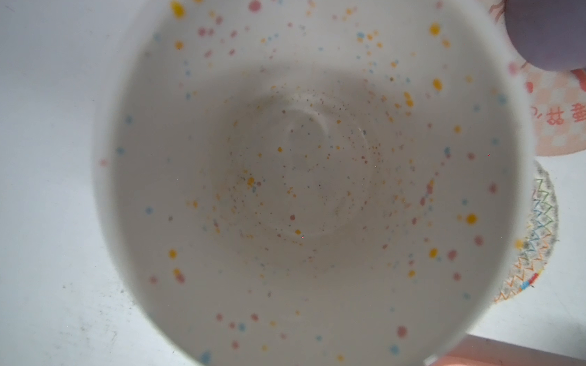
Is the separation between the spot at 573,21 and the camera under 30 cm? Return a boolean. True
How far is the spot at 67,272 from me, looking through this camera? 14.7 cm.
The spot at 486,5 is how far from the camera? 14.7 cm.
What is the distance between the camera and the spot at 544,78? 15.0 cm.
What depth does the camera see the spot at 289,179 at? 13.6 cm.
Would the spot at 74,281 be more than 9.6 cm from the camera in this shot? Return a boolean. True
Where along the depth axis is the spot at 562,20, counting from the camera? 11.9 cm.
